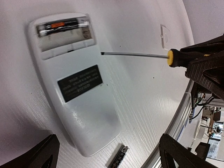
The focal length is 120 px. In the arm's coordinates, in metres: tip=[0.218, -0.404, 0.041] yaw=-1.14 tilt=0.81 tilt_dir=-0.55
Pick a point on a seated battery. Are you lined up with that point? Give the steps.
Seated battery: pixel (61, 26)
Where the gripper would land if lowered straight down: (97, 137)
Gap right in the picture ≈ -0.034 m
Gap up in the picture ≈ 0.096 m
Picture right, in the arm's axes = (cos(yaw), sin(yaw)) = (cos(-1.14), sin(-1.14)) = (0.418, -0.909)
Picture up, in the arm's axes = (-sin(yaw), cos(yaw)) = (0.909, 0.418)
Move = gap right * picture right + gap up * picture up = -0.034 * (0.418, -0.909) + 0.096 * (0.909, 0.418) = (0.073, 0.071) m
New position = tip + move = (0.218, -0.404) + (0.073, 0.071) = (0.291, -0.333) m
Length of the move = sqrt(0.073^2 + 0.071^2) = 0.102 m
Lined up (within 0.02 m)? 0.102 >= 0.02, so no
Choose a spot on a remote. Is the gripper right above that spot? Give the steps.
Remote: pixel (84, 109)
Where the gripper would land if lowered straight down: (97, 137)
Gap right in the picture ≈ -0.014 m
Gap up in the picture ≈ 0.030 m
Picture right, in the arm's axes = (cos(yaw), sin(yaw)) = (cos(-1.14), sin(-1.14)) = (0.418, -0.909)
Picture up, in the arm's axes = (-sin(yaw), cos(yaw)) = (0.909, 0.418)
Move = gap right * picture right + gap up * picture up = -0.014 * (0.418, -0.909) + 0.030 * (0.909, 0.418) = (0.021, 0.025) m
New position = tip + move = (0.218, -0.404) + (0.021, 0.025) = (0.239, -0.379) m
Length of the move = sqrt(0.021^2 + 0.025^2) = 0.033 m
Lined up (within 0.02 m)? 0.033 >= 0.02, so no
